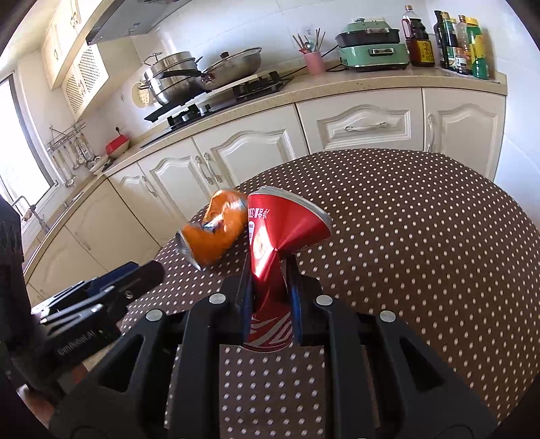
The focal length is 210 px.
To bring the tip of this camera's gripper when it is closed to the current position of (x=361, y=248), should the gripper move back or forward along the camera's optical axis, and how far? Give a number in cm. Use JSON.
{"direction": "forward", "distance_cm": 6.0}

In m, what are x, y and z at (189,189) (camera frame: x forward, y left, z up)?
(0.914, 0.380, 0.086)

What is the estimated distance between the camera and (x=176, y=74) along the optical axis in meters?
0.566

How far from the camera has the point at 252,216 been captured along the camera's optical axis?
0.354ft

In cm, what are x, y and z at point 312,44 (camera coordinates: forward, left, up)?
(75.2, -19.2, 77.8)

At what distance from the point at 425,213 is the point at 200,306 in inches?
9.12

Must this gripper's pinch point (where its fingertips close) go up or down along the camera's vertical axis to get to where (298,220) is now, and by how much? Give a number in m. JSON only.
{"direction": "up", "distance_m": 0.031}

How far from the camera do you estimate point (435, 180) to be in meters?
0.214

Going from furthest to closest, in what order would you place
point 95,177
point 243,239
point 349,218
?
point 95,177
point 243,239
point 349,218

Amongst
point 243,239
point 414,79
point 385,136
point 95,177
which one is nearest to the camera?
point 243,239

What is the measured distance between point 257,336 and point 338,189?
0.216 m

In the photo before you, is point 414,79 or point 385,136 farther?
point 385,136

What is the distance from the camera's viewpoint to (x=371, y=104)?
50.3cm

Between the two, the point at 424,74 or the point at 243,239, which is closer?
the point at 243,239

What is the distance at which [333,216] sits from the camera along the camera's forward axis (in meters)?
0.235

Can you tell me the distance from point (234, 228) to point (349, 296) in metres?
0.140

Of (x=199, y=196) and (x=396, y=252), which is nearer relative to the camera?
(x=396, y=252)

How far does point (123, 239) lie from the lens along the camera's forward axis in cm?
110.7

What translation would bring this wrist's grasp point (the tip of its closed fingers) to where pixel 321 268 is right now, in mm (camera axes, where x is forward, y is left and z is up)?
(60, -47, -21)

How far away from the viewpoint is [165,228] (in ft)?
3.951

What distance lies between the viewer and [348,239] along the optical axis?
0.667 ft

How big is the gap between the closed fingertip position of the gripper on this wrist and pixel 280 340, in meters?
0.048

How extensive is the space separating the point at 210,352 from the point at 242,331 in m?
0.017

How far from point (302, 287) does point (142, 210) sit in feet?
4.445

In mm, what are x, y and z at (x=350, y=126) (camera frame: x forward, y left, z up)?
(569, -240, 248)

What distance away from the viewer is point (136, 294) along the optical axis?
0.107 m

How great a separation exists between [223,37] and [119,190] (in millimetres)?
1113
